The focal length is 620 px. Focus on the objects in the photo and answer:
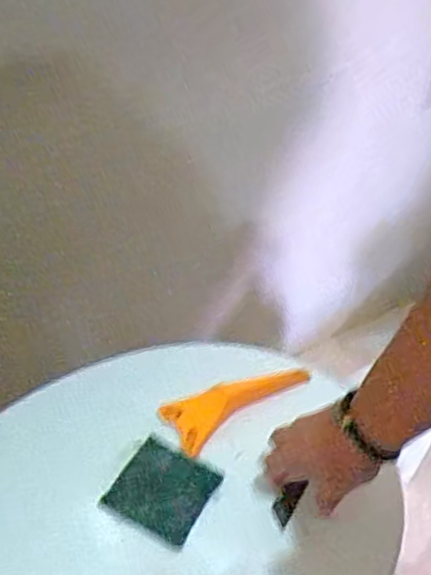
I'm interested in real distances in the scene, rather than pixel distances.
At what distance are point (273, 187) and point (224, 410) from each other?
0.50 metres

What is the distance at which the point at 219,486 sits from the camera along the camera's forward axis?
52.1cm

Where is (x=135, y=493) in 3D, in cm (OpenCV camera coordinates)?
(-6.7, 17.4, 50.7)

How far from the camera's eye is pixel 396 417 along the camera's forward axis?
16.74 inches

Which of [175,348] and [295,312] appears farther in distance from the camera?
[295,312]

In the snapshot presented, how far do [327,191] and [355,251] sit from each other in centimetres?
14.9

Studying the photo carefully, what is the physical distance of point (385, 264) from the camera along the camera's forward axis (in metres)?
1.23

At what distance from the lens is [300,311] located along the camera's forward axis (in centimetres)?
119.2

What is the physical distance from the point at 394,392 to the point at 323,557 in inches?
6.79

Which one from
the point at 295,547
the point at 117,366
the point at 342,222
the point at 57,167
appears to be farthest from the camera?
the point at 342,222

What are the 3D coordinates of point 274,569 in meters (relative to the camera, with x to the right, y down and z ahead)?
(0.048, 0.231, 0.489)

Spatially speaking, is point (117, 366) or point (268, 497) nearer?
point (268, 497)

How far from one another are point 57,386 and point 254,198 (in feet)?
1.57

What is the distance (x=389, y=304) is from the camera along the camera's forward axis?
1.27 meters

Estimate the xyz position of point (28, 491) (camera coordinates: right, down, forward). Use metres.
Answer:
(-0.157, 0.171, 0.507)

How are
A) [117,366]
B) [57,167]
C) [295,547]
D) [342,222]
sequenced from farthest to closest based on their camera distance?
[342,222] > [57,167] > [117,366] > [295,547]

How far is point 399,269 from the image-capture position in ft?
4.09

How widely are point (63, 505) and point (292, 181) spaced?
26.78 inches

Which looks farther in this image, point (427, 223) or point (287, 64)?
point (427, 223)

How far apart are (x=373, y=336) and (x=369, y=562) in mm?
824

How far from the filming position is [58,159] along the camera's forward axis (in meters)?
0.67

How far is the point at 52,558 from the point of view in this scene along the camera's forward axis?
471mm

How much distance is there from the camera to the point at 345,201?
3.706ft
